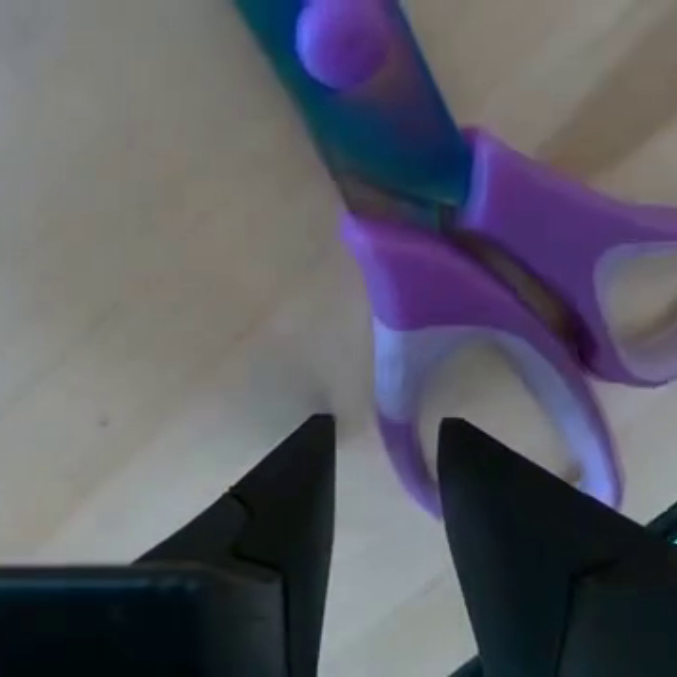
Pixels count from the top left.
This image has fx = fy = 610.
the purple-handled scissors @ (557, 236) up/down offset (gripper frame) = 0.039 m up
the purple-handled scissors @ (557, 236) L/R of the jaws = Right
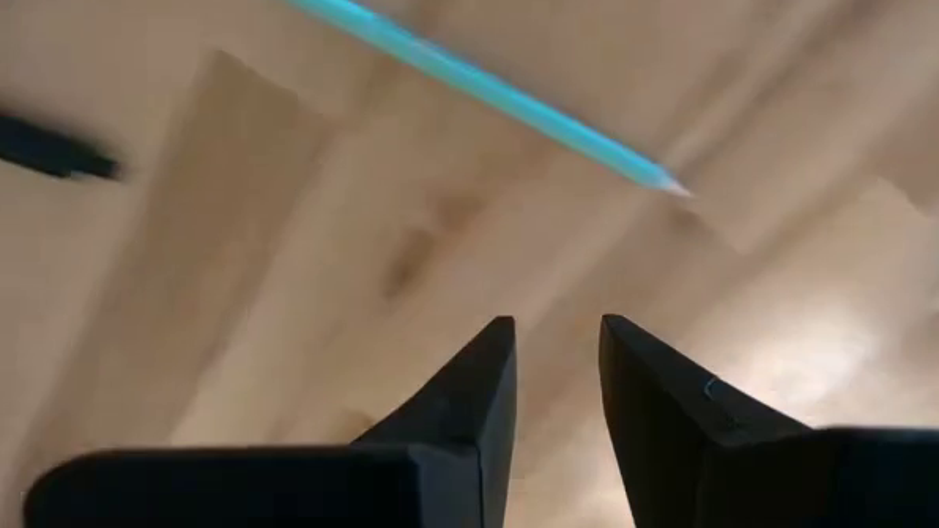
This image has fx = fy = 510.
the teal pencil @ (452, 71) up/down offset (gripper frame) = 0.052 m up
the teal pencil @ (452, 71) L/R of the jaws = Left
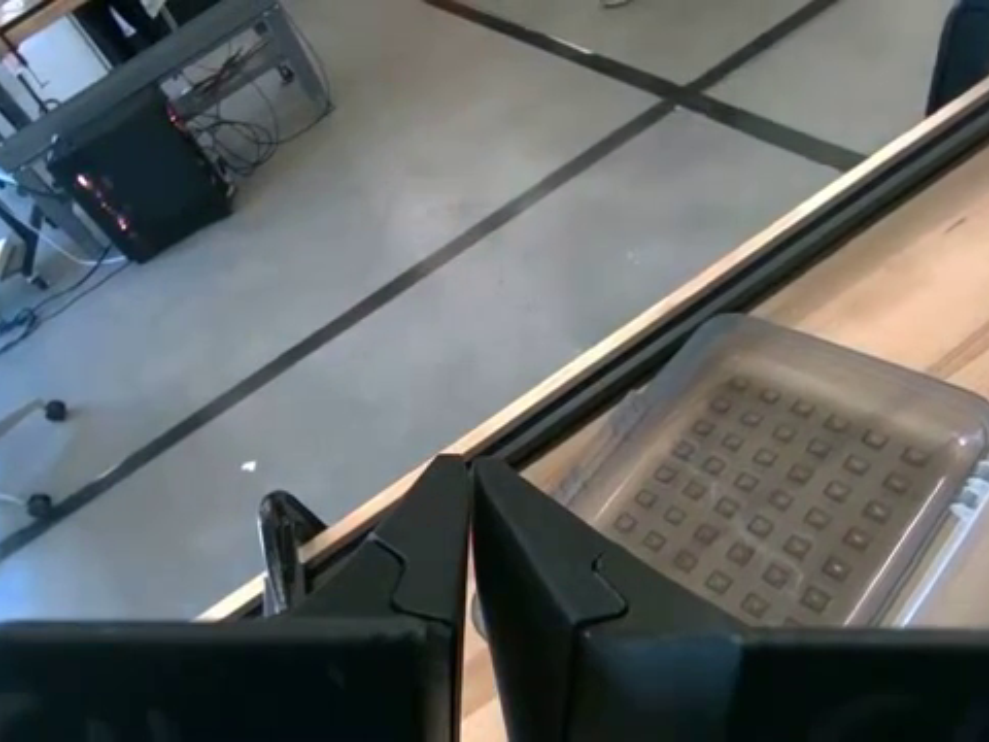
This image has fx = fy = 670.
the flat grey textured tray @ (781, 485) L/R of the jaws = Right
